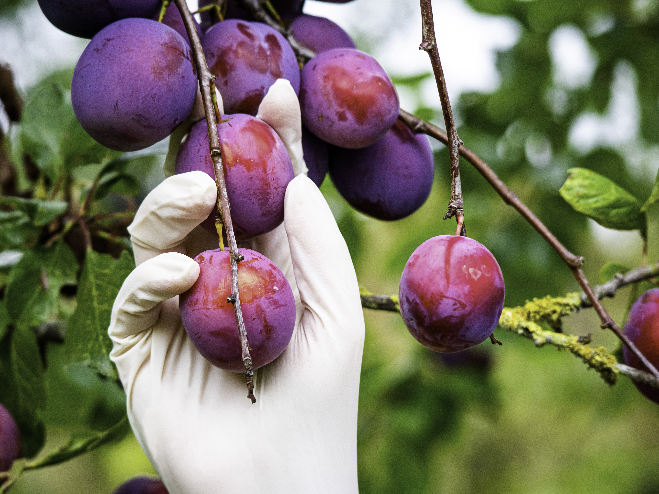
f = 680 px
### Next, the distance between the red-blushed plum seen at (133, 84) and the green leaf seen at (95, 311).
0.117 metres

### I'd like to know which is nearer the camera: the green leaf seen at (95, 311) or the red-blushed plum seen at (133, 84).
the red-blushed plum

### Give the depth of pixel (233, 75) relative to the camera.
0.258 metres

